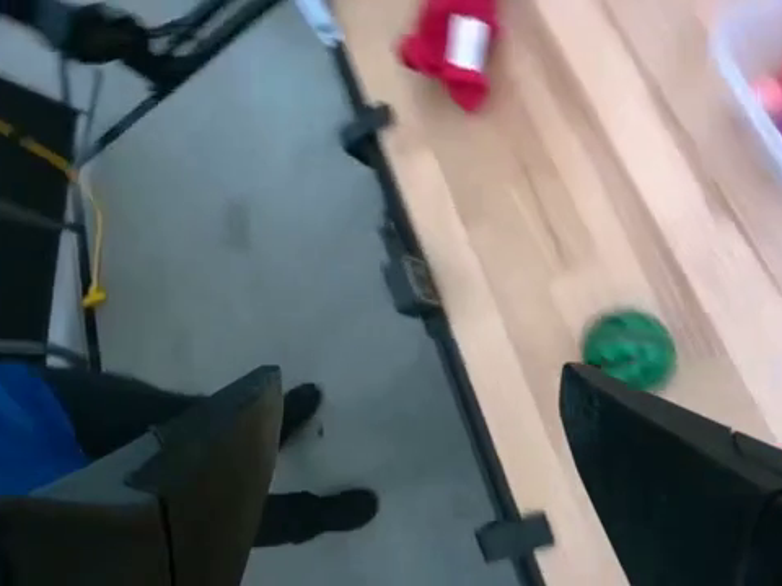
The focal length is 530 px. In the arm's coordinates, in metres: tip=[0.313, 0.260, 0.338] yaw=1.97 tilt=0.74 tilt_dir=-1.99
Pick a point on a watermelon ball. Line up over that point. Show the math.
Watermelon ball: pixel (629, 344)
Where the gripper would land: (624, 379)
Gap right in the image ≈ 0.011 m
Gap up in the image ≈ 0.024 m
Image right, in the arm's axes = (cos(yaw), sin(yaw)) = (cos(1.97), sin(1.97)) = (-0.389, 0.921)
Image up, in the arm's axes = (-sin(yaw), cos(yaw)) = (-0.921, -0.389)
Move = gap right × image right + gap up × image up = 0.011 × (-0.389, 0.921) + 0.024 × (-0.921, -0.389) = (-0.026, 0.001) m
Goal = tip + move = (0.313, 0.260) + (-0.026, 0.001) = (0.287, 0.261) m
Length of the move = √((-0.026)² + 0.001²) = 0.026 m
Lined up to begin with (within 0.02 m)? 0.026 ≥ 0.02, so no
